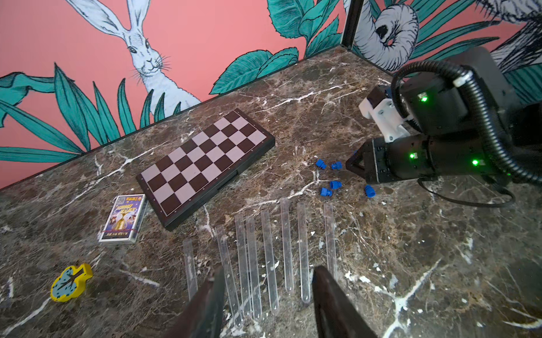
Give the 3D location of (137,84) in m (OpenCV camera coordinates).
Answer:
(-0.341, -0.202, 0.481)

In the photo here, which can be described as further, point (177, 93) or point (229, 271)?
point (177, 93)

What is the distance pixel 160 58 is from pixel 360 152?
50.9 centimetres

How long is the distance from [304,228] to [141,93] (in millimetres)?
516

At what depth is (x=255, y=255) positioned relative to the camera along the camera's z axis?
1.107 ft

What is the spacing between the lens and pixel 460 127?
0.206 meters

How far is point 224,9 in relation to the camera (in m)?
0.481

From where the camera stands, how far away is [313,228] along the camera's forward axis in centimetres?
36.1

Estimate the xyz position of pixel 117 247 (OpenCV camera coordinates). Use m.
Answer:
(-0.289, 0.138, 0.360)

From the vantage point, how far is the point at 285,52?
25.75 inches

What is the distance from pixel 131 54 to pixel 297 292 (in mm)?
580

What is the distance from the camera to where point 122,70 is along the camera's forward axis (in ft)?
1.465

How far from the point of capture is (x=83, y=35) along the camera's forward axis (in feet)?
1.234

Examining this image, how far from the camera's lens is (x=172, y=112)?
0.578 metres

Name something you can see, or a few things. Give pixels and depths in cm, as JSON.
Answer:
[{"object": "table", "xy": [443, 266], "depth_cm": 32.0}]

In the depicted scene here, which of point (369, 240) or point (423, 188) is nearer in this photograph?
point (369, 240)

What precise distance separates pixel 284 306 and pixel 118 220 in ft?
1.104

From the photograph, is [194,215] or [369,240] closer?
[369,240]
